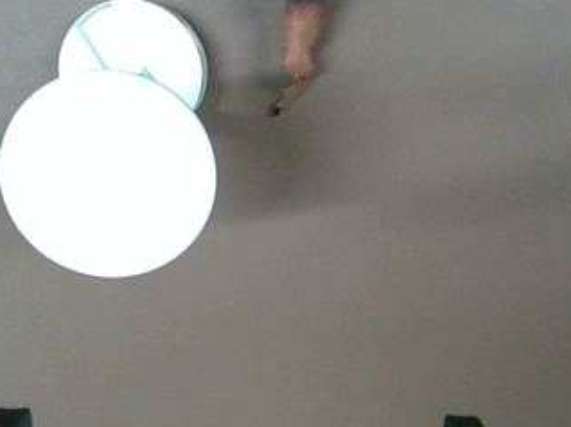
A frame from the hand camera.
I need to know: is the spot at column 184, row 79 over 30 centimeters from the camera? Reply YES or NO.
YES.
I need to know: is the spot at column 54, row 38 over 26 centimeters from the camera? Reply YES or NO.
YES.
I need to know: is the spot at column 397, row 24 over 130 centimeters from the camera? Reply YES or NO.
NO.
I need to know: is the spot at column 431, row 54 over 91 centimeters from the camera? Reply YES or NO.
NO.
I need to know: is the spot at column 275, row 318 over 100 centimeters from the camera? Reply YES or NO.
NO.
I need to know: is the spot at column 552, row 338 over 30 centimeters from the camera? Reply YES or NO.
YES.
